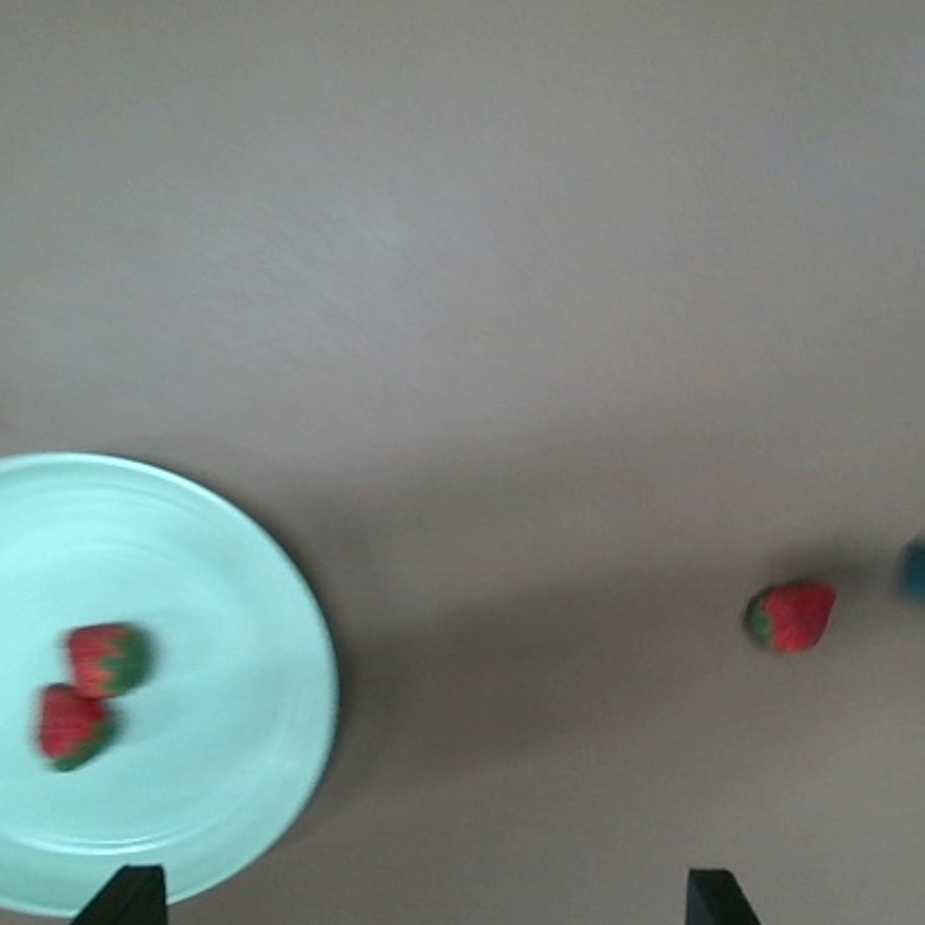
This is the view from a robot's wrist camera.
> Is the strip of image to the left of the red strawberry near column 78, row 726 wider than the strip to its right?
no
> Would the red strawberry near column 78, row 726 be on the left or right hand side of a person facing the camera head-on?
right
